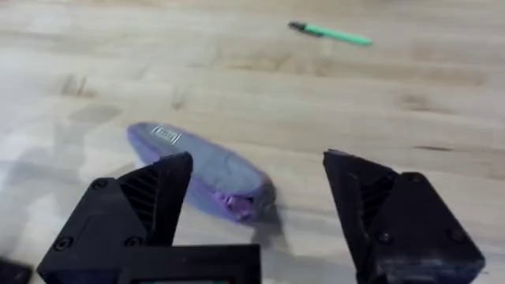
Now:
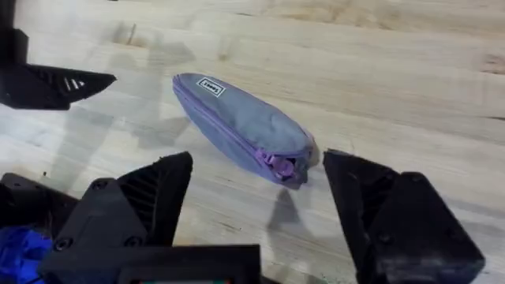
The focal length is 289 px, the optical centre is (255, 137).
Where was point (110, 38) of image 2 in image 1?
[59, 90]
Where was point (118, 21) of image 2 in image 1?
[67, 74]
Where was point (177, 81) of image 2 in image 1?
[131, 131]
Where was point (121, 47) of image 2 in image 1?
[70, 99]
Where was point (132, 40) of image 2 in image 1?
[83, 91]
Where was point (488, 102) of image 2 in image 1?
[412, 134]
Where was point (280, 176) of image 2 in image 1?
[239, 215]
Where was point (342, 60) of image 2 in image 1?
[288, 104]
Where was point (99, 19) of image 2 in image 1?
[47, 72]
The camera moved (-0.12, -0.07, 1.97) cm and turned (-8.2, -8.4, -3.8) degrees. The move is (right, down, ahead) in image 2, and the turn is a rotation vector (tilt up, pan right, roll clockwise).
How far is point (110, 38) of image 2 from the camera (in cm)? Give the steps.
In image 1: (59, 90)
Lens distortion: small
Without the rotation = (59, 90) rotated by (8.2, 8.4, 3.8) degrees = (115, 41)
Parallax in x = 115 - 110 = 5 px, too small to triangulate
Depth by eye ≈ 55.9 cm
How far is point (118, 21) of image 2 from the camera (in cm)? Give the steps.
In image 1: (67, 74)
Lens distortion: small
Without the rotation = (67, 74) rotated by (8.2, 8.4, 3.8) degrees = (121, 25)
Parallax in y = 25 - 21 = 4 px, too small to triangulate
Depth by eye ≈ 56.4 cm
